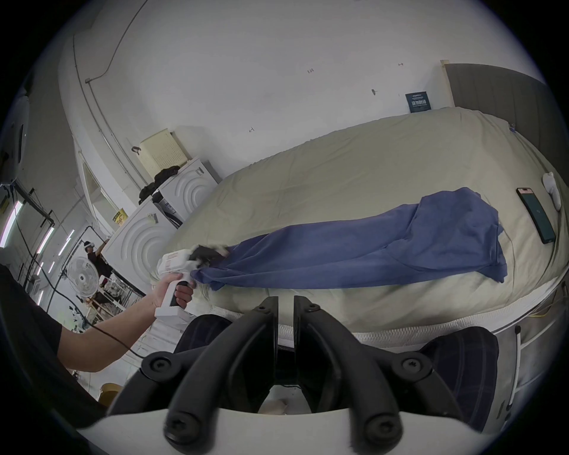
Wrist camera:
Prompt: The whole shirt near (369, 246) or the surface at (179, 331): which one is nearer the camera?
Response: The whole shirt near (369, 246) is the nearer one.

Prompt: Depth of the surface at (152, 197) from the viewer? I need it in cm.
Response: Roughly 103.6 centimetres from the viewpoint.

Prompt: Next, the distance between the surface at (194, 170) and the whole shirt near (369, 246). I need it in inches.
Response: It comes to 62.5 inches.

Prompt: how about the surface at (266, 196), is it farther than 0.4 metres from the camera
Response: yep

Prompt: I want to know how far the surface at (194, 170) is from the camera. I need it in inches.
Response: Estimated at 54.0 inches.

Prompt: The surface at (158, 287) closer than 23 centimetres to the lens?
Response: nope

